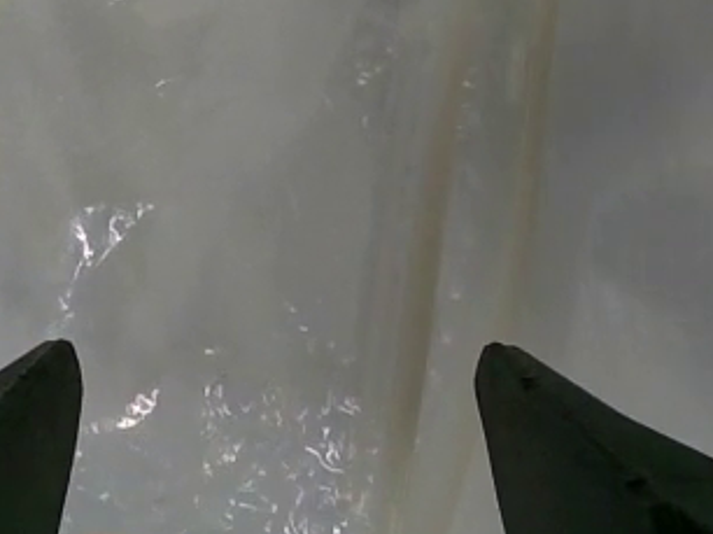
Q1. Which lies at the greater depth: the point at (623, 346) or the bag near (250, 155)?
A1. bag near (250, 155)

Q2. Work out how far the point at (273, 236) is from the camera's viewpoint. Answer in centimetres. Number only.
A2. 20.9

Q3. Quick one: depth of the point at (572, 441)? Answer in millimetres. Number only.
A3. 112

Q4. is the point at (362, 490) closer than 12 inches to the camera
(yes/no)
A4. yes

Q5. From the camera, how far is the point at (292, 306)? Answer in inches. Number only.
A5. 8.4

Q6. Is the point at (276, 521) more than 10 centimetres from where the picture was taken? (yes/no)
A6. yes

